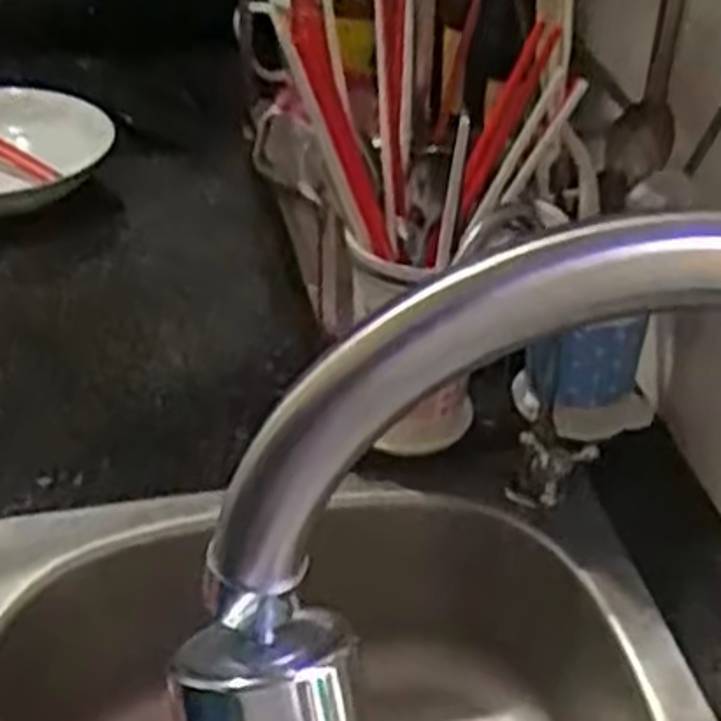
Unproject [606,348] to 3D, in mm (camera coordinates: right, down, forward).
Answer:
(152, -8, 681)

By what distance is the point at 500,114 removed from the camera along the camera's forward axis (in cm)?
85.8

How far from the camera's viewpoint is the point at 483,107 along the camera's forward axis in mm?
886

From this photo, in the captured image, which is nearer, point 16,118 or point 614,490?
point 614,490

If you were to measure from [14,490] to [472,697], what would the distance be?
1.078 feet

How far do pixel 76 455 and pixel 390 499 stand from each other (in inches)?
8.38

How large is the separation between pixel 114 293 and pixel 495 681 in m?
0.437

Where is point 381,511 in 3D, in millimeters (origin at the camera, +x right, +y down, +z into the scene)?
(14, 98, 714)

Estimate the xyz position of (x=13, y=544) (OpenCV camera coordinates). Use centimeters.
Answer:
(-20.1, 10.8, 66.3)

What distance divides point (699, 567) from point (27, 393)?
0.486m

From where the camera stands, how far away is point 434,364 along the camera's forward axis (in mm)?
226

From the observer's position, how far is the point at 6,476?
73.9 centimetres

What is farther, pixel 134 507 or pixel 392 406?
pixel 134 507

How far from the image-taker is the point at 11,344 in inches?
34.24

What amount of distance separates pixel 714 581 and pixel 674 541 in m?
0.038

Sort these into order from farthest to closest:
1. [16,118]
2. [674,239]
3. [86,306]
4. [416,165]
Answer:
[16,118], [86,306], [416,165], [674,239]

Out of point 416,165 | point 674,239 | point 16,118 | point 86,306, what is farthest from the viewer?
point 16,118

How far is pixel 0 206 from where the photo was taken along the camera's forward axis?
1.005 metres

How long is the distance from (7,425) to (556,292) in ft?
2.068

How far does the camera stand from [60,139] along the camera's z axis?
110.0 cm

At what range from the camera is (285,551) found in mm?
256

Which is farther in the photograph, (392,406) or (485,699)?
(485,699)

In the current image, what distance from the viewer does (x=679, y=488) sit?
2.358 feet
